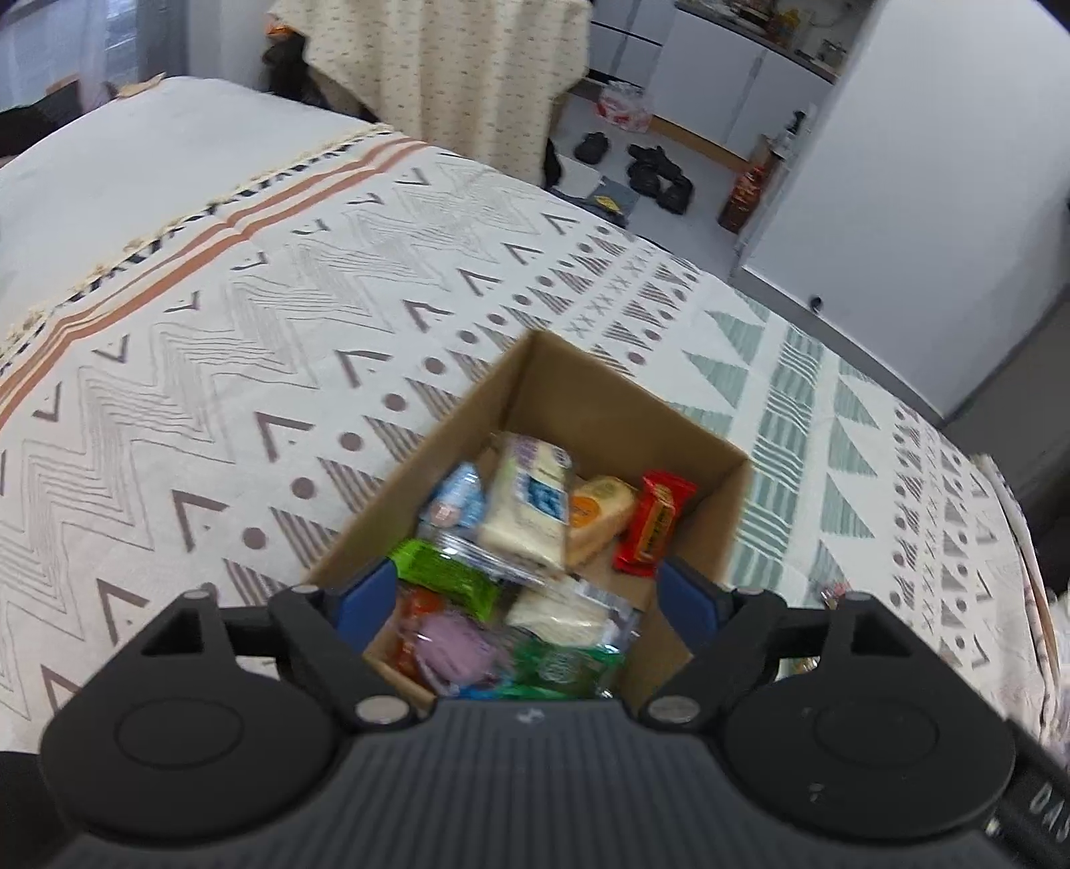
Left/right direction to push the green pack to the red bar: right.
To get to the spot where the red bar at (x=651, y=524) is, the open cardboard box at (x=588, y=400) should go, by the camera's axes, 3.8 centimetres right, 7.5 centimetres down and 0.6 centimetres back.
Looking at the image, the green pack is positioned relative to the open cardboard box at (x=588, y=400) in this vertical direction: down.
